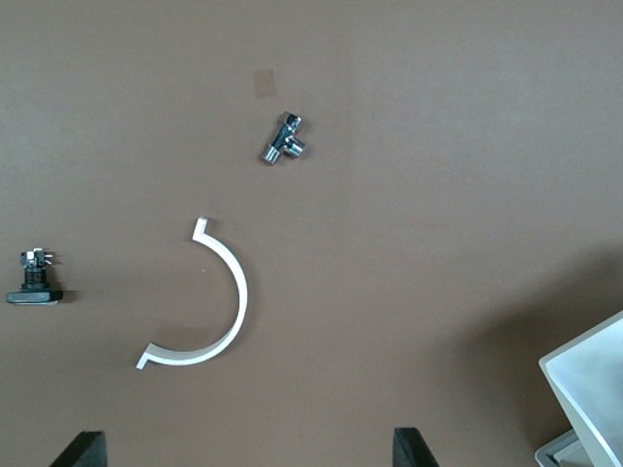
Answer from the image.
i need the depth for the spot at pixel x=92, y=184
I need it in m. 0.552 m
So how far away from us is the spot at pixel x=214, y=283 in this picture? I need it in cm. 57.4 cm
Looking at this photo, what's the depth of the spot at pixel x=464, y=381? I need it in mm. 609 mm
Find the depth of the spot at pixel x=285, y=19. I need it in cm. 54.7 cm
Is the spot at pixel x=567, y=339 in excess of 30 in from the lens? nope
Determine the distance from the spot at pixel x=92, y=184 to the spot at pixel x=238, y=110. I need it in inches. 7.5 in
